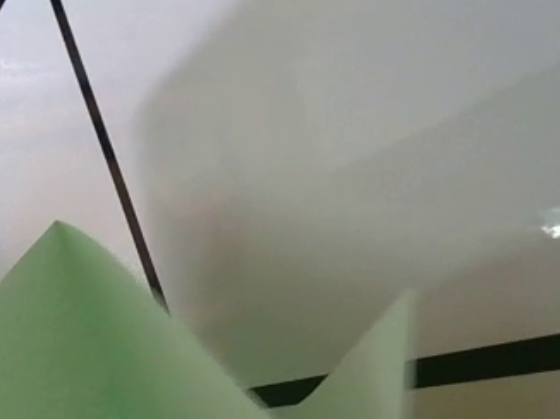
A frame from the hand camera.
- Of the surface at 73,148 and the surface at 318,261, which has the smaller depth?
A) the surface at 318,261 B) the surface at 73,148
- A) the surface at 318,261
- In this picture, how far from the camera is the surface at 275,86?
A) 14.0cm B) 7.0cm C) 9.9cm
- C) 9.9cm
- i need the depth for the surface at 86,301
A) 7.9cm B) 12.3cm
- B) 12.3cm
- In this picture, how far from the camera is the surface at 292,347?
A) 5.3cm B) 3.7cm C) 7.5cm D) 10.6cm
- D) 10.6cm
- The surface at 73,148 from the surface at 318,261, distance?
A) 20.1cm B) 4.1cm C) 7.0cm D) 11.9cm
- C) 7.0cm
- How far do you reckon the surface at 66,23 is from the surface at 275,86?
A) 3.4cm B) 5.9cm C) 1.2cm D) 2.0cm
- B) 5.9cm
